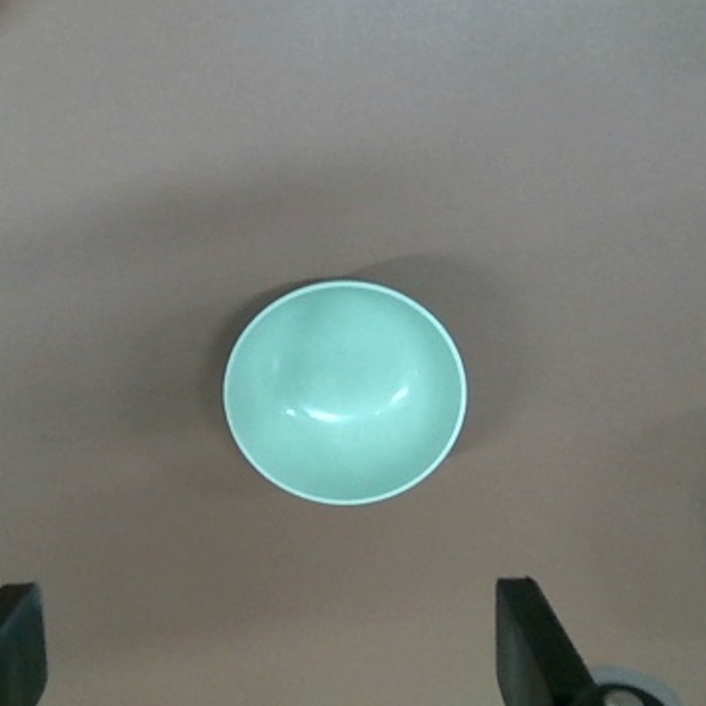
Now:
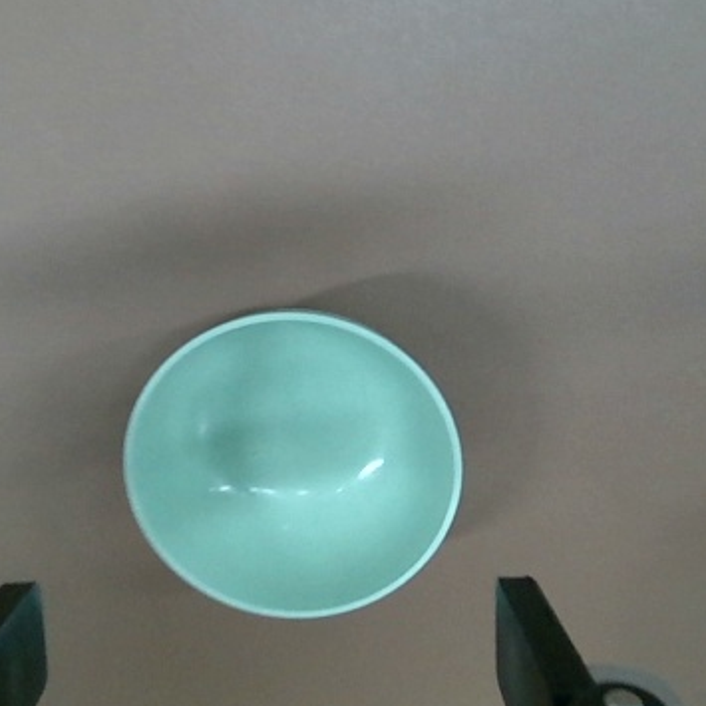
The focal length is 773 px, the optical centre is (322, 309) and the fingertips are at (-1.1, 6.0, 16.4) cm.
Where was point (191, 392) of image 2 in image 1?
[269, 341]
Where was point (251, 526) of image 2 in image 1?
[307, 436]
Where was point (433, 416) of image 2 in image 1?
[446, 357]
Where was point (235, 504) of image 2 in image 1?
[296, 421]
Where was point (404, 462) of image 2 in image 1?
[424, 392]
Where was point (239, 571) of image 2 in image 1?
[300, 468]
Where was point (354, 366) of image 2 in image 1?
[387, 320]
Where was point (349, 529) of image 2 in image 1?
[380, 441]
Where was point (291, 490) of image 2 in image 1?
[337, 412]
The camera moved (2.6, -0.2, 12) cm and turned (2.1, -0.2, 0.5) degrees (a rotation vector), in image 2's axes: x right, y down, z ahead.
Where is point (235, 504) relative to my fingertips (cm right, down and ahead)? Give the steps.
Match in image 1: (296, 421)
Lens distortion: small
Corrected for the turn = (296, 421) rotated by (-2.1, 0.2, -0.5) degrees = (300, 450)
Shift in x = 300 - 235 = 65 px
Pixels from centre = 300 - 322 = -22 px
Depth = (focal length * move right - pixels from centre * move ahead) / shift = (773 * 2.6 - (-22) * 12) / 65 = (2009.8 - (-264)) / 65 = 2273.8 / 65 = 35.0 cm
Right of the camera = (x - centre x) * depth / focal length = (235 - 322) * 35.0 / 773 = -3.9 cm
Down from the camera = (y - centre y) * depth / focal length = (504 - 309) * 35.0 / 773 = 8.8 cm
Offset = (right, down, depth) - fingertips = (-3.9, 8.8, 35.0) - (-1.1, 6.0, 16.4) = (-2.8, 2.8, 18.6) cm
Is that point where the fingertips would close? no
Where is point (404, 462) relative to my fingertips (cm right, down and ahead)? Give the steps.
Match in image 1: (424, 392)
Lens distortion: small
Corrected for the turn = (424, 392) rotated by (-2.1, 0.2, -0.5) degrees = (428, 420)
Shift in y = 420 - 462 = -42 px
Pixels from centre = 420 - 309 = 111 px
Depth = (focal length * move down - pixels from centre * move ahead) / shift = (773 * (-0.2) - 111 * 12) / (-42) = (-154.6 - 1332) / (-42) = -1486.6 / (-42) = 35.4 cm
Right of the camera = (x - centre x) * depth / focal length = (404 - 322) * 35.4 / 773 = 3.8 cm
Down from the camera = (y - centre y) * depth / focal length = (462 - 309) * 35.4 / 773 = 7.0 cm
Offset = (right, down, depth) - fingertips = (3.8, 7.0, 35.4) - (-1.1, 6.0, 16.4) = (4.9, 1.0, 19.0) cm
Is that point where the fingertips would close? no
